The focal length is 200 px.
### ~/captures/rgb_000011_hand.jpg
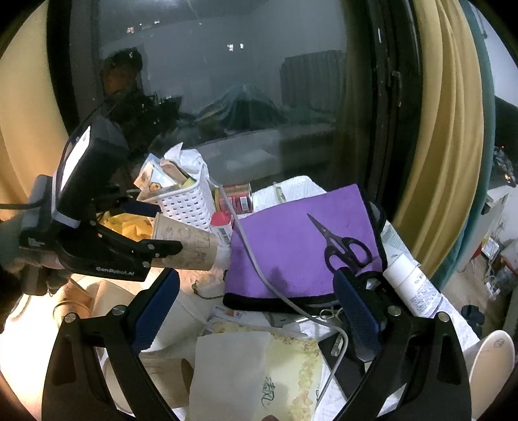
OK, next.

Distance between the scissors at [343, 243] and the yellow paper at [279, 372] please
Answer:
about 0.172 m
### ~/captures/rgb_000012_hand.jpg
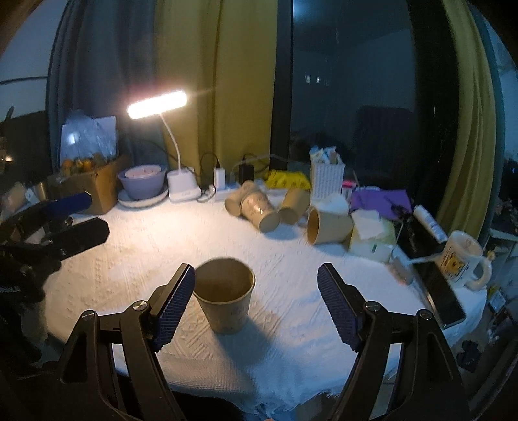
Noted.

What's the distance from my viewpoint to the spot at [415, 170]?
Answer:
about 0.842 m
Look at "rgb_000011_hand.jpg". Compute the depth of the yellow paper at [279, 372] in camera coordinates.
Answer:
about 0.120 m
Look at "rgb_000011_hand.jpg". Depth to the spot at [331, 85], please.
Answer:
about 0.542 m
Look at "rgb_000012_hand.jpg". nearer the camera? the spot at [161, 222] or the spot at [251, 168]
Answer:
the spot at [161, 222]
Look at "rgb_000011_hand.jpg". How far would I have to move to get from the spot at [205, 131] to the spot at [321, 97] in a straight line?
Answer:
about 0.400 m
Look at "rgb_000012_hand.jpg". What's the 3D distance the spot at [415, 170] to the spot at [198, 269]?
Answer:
about 1.186 m
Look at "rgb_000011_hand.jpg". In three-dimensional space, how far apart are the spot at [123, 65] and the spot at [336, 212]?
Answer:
about 0.475 m
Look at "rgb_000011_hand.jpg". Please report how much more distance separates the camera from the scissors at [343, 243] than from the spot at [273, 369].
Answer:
about 0.113 m
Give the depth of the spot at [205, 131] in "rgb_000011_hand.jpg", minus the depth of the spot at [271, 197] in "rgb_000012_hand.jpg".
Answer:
-0.182 m
